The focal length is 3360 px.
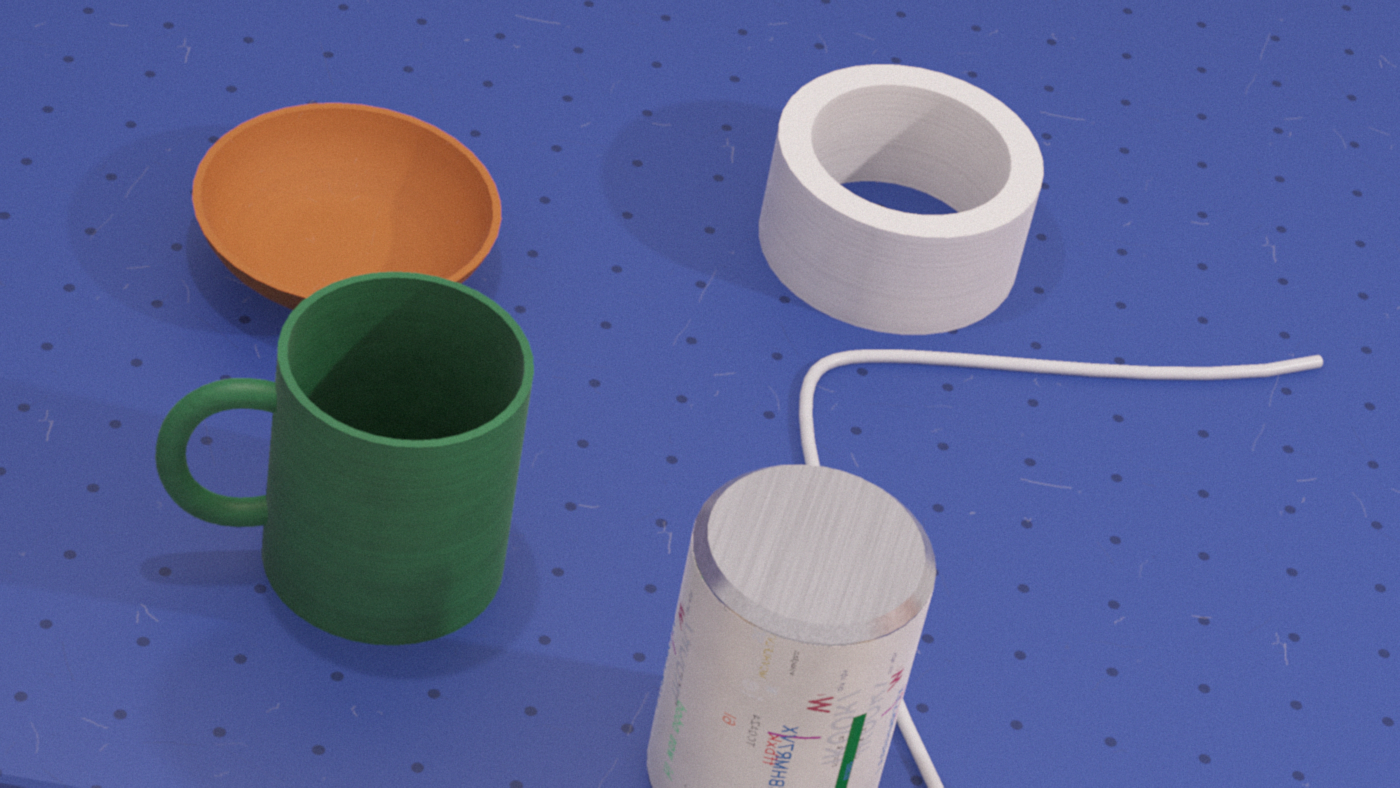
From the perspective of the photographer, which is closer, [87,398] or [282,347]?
[282,347]

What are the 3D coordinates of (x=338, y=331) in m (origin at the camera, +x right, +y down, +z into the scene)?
(-0.118, -0.020, 1.099)

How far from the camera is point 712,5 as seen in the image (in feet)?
4.519

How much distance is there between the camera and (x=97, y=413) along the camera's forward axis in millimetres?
1156

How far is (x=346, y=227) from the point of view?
123.9 cm

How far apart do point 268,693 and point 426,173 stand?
0.251 metres

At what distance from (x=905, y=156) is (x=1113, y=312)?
10.2 centimetres

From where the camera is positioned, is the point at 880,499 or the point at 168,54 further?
the point at 168,54

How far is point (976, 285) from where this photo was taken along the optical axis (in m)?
1.241

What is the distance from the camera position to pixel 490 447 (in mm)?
1053

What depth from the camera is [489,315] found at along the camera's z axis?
1090 millimetres

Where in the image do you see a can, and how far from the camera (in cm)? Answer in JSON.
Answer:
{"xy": [791, 634], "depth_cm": 98.1}

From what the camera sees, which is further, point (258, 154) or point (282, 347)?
point (258, 154)

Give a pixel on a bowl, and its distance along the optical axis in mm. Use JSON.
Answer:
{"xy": [342, 199], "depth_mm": 1250}

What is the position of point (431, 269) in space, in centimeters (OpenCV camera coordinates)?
(-9.8, -4.5, 122.6)

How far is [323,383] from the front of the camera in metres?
1.111

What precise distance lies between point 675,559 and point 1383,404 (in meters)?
0.291

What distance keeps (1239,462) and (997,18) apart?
26.3 centimetres

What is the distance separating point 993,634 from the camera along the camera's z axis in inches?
44.96
